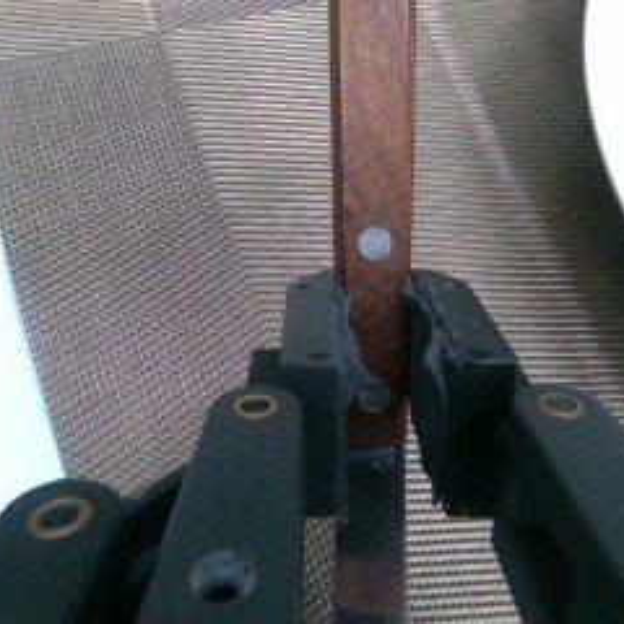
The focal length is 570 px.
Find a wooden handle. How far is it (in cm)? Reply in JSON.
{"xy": [373, 29], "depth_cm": 9.0}
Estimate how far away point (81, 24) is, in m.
0.167
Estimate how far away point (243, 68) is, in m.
0.171
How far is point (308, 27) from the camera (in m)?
0.178
